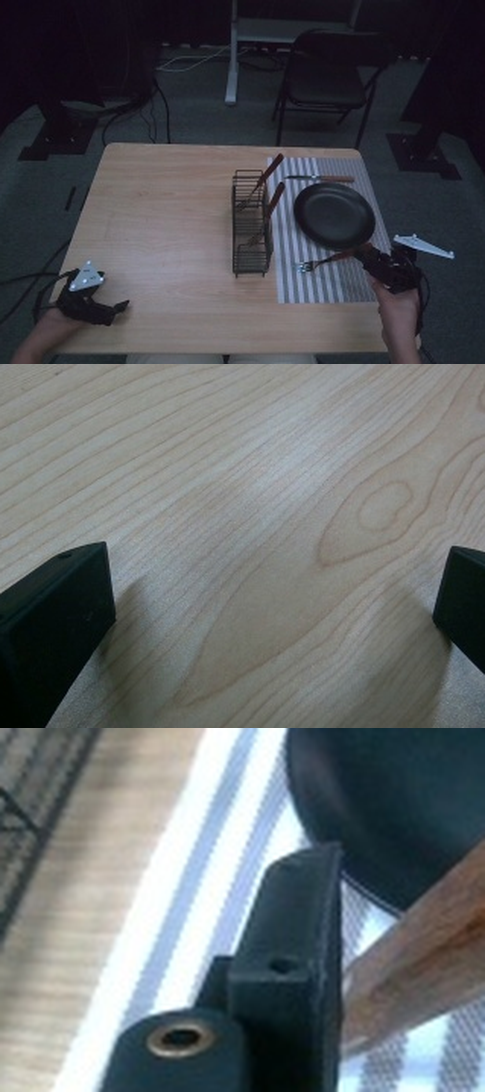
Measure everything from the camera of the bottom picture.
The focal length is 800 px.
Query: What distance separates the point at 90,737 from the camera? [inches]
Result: The depth of the point at 90,737 is 12.8 inches.
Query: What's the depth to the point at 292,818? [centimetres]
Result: The estimated depth of the point at 292,818 from the camera is 30.1 centimetres.
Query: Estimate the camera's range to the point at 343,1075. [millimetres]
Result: From where the picture was taken, the point at 343,1075 is about 235 millimetres away.
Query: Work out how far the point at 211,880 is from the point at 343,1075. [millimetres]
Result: The Euclidean distance from the point at 211,880 to the point at 343,1075 measures 98 millimetres.
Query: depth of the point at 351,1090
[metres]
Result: The range from the camera to the point at 351,1090 is 0.231 metres.
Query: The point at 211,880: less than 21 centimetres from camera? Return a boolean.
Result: false
